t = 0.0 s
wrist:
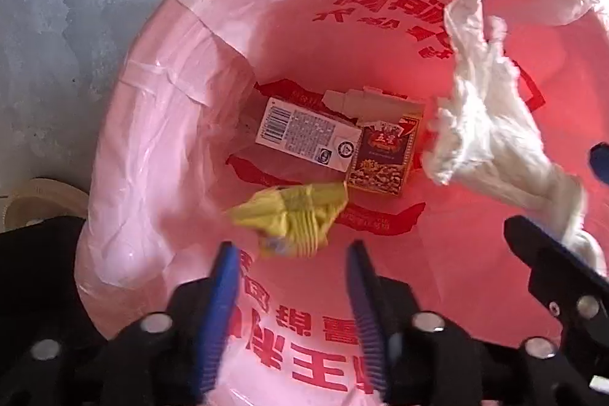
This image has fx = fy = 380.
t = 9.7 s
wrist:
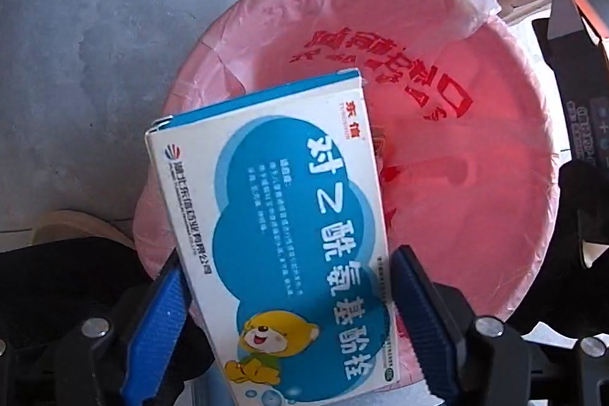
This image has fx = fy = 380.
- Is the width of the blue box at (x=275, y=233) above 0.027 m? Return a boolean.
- true
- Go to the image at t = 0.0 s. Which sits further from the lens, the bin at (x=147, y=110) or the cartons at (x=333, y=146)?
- The cartons is farther.
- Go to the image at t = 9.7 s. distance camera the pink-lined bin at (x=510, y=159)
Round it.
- 0.25 m.
